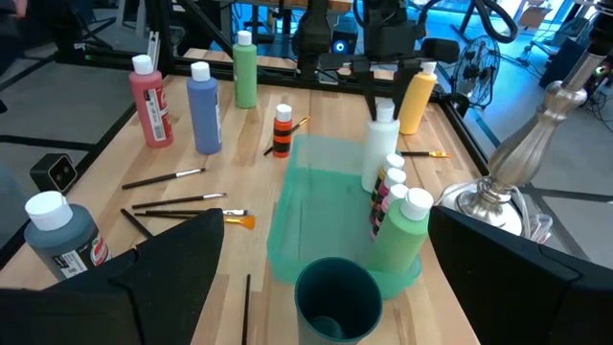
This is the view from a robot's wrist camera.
Q: Pulled directly away from the camera, would the white bottle at <381, 139> lead the way ahead of the white cap at <48, 207>?
A: yes
Q: After a left-right flip of the image, is the white cap at <48, 207> to the left or right of the dark green cup at <337, 293>?
A: right
Q: In top-left-origin pixel coordinates, would checking whether the y of the white bottle at <381, 139> exceeds the y of the white cap at <48, 207> return true?
A: no
Q: A rope from the camera is just long enough to reach the white cap at <48, 207>. Would it reach the white bottle at <381, 139> too?
A: no
Q: Gripper's trailing side when heading for the white cap at <48, 207>, camera view: left or right?
A: right
